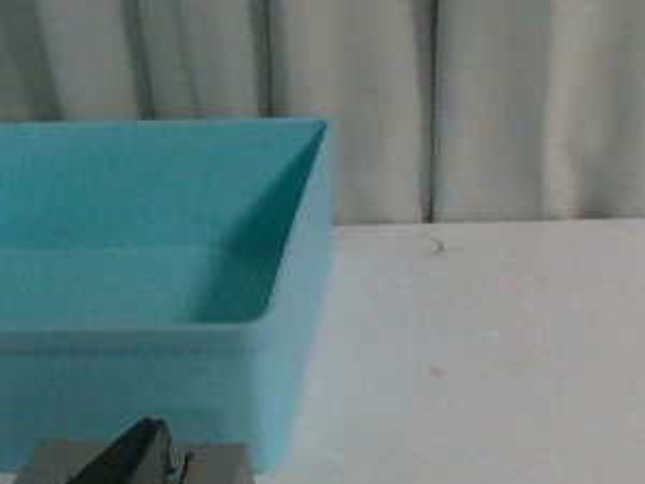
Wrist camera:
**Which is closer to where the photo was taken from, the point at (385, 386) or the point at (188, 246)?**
the point at (385, 386)

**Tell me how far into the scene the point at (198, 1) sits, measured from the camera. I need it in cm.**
Somewhere near 57.2cm.

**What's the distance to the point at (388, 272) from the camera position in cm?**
I'd say 61.0cm.

